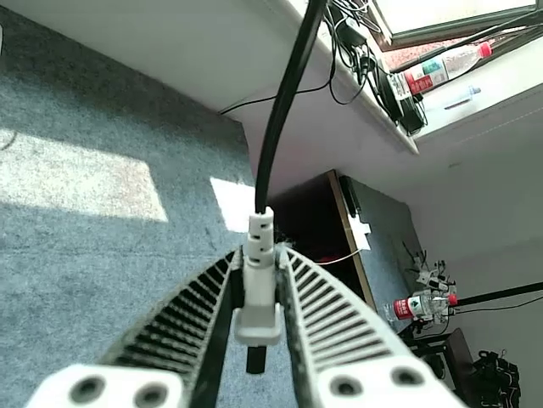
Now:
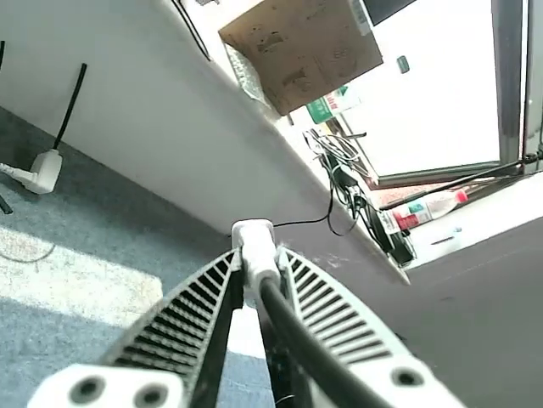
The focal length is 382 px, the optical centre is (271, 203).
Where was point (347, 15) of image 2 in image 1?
out of view
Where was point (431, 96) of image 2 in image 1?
out of view
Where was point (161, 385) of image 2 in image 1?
on the gripper
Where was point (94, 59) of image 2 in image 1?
out of view
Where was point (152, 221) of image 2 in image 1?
[129, 99]
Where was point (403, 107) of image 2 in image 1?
out of view
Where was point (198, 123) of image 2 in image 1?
out of view
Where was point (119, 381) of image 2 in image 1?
on the gripper
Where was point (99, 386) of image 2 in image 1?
on the gripper
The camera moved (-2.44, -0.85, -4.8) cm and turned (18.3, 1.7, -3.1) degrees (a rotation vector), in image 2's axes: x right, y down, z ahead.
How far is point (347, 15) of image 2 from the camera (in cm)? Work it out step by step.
Same point in image 1: out of view, so can't triangulate
Estimated depth ≈ 48.4 cm
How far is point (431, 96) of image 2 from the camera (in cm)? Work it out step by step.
Same point in image 1: out of view, so can't triangulate
Estimated depth ≈ 110.4 cm
